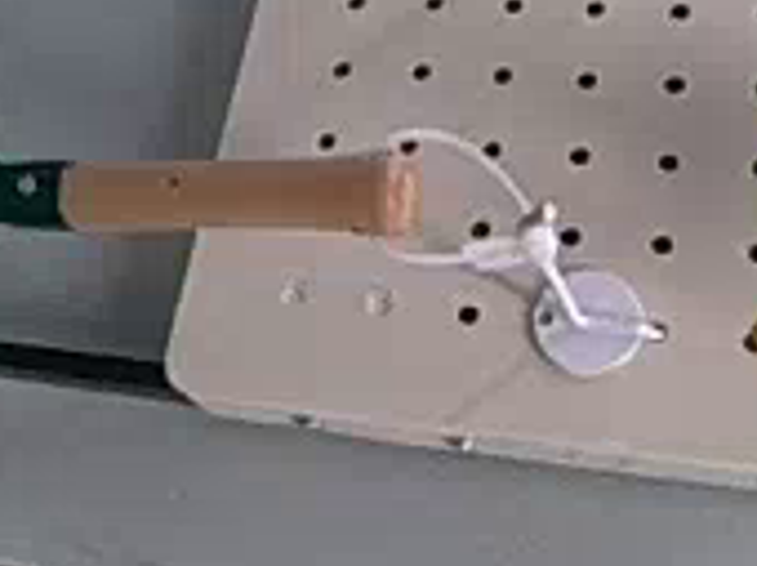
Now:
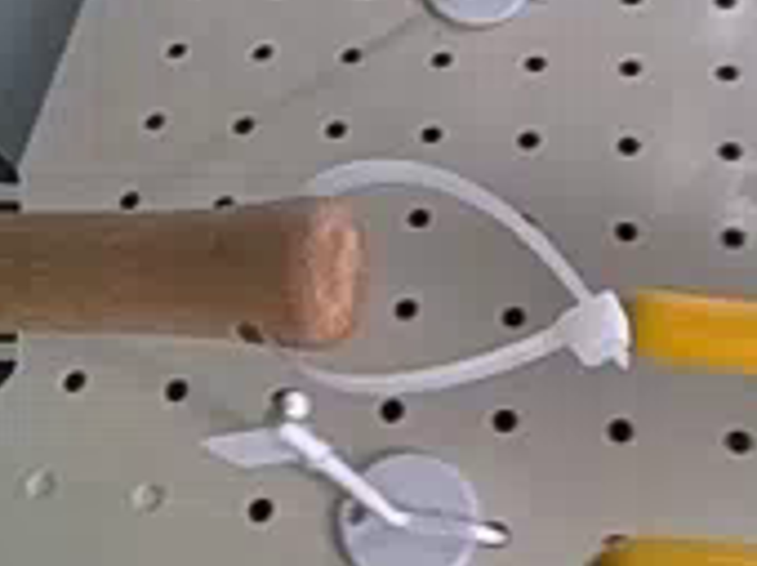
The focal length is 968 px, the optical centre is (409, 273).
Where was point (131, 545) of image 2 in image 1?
[369, 342]
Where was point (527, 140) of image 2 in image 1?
[679, 12]
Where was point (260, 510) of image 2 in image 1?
[469, 315]
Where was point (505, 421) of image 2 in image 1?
[663, 245]
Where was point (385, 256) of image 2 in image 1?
[558, 116]
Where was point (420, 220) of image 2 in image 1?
[588, 83]
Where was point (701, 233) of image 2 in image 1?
out of view
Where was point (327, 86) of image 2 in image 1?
out of view
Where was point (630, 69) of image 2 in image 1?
out of view
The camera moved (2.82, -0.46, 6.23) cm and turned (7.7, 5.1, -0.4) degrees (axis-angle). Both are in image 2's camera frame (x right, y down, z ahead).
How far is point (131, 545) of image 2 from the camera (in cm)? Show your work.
In image 1: (369, 342)
Lens distortion: small
With the camera's turn undone = (369, 342) rotated by (-7.7, -5.1, 0.4) degrees = (279, 475)
Parallax in x = 279 − 131 = 148 px
Pixels from centre = 279 − 409 = -130 px
Depth = (focal length × move right − pixels from centre × move ahead) ÷ parallax = (968 × 2.82 − (-130) × 6.23) ÷ 148 = (2729.76 − (-809.9)) ÷ 148 = 3539.66 ÷ 148 = 23.9 cm
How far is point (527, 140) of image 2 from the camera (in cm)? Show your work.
In image 1: (679, 12)
Lens distortion: small
With the camera's turn undone = (679, 12) rotated by (-7.7, -5.1, 0.4) degrees = (584, 153)
Parallax in x = 584 − 527 = 57 px
Pixels from centre = 584 − 409 = 175 px
Depth = (focal length × move right − pixels from centre × move ahead) ÷ parallax = (968 × 2.82 − 175 × 6.23) ÷ 57 = (2729.76 − 1090.25) ÷ 57 = 1639.51 ÷ 57 = 28.8 cm
